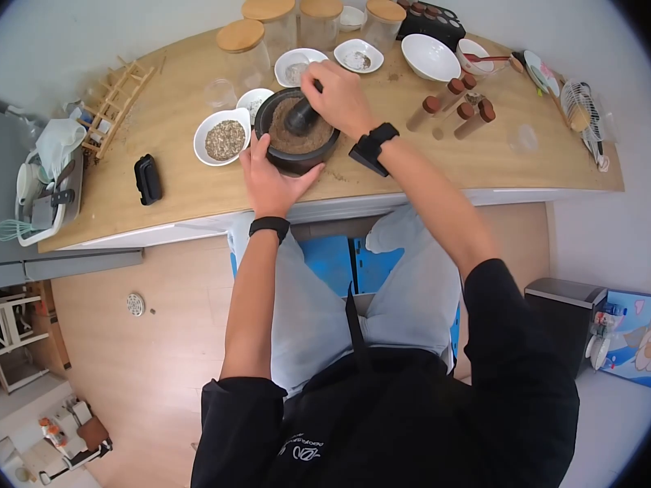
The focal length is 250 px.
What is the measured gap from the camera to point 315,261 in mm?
1084

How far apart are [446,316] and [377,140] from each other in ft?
1.341

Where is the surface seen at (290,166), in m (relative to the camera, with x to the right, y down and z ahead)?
(-0.058, -0.130, 0.403)

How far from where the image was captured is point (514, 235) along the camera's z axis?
4.094 ft

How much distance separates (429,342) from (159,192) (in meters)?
0.649

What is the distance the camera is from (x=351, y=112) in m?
0.296

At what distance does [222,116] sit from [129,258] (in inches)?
48.12

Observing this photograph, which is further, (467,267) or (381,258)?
(381,258)

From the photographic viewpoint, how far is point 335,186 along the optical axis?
0.462m

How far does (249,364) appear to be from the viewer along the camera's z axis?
24.8 cm

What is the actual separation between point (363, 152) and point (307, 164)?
0.326 ft

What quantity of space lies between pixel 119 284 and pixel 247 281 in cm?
144.5

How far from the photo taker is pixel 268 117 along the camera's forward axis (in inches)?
14.64

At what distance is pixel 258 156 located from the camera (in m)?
0.342

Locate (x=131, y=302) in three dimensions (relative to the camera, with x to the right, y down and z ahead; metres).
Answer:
(-1.158, 0.358, 1.142)

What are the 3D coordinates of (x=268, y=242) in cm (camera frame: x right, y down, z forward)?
(-8.3, -0.2, 36.2)

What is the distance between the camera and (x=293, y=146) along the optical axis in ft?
1.250

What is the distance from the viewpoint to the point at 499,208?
1.116 metres

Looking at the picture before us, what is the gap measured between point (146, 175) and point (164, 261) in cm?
90.9
